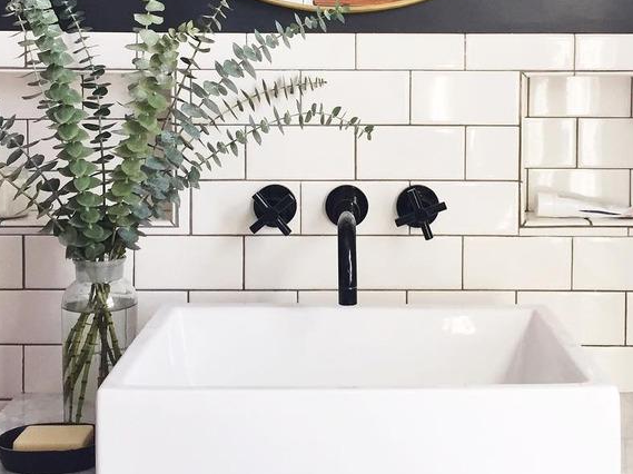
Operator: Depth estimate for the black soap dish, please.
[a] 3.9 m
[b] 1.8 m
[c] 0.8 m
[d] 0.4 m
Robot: b
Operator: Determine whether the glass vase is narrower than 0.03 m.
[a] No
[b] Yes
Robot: a
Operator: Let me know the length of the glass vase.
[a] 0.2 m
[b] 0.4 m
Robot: a
